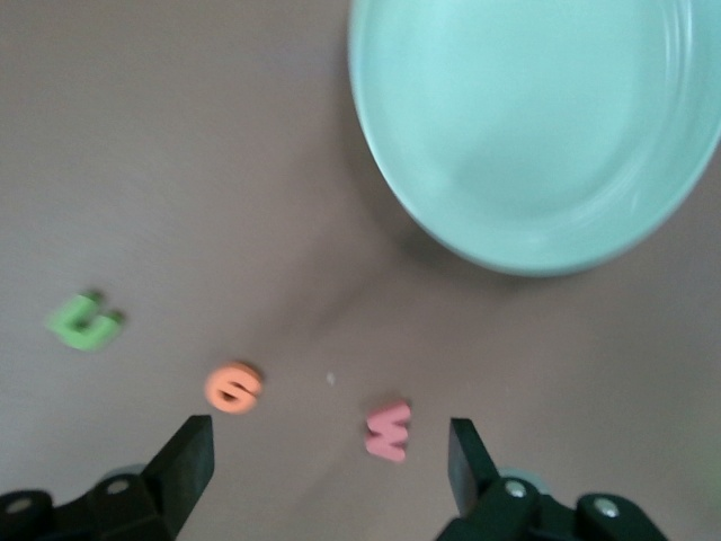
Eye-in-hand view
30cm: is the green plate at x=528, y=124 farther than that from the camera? no
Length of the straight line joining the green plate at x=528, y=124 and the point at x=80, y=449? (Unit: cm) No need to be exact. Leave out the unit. 30
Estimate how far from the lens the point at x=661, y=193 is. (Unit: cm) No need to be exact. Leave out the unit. 24
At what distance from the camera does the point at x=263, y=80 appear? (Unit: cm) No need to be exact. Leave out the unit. 21
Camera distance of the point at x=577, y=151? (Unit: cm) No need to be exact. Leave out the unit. 24
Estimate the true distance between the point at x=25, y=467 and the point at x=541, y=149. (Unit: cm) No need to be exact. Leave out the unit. 33
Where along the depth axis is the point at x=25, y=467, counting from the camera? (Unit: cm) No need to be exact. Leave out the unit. 23
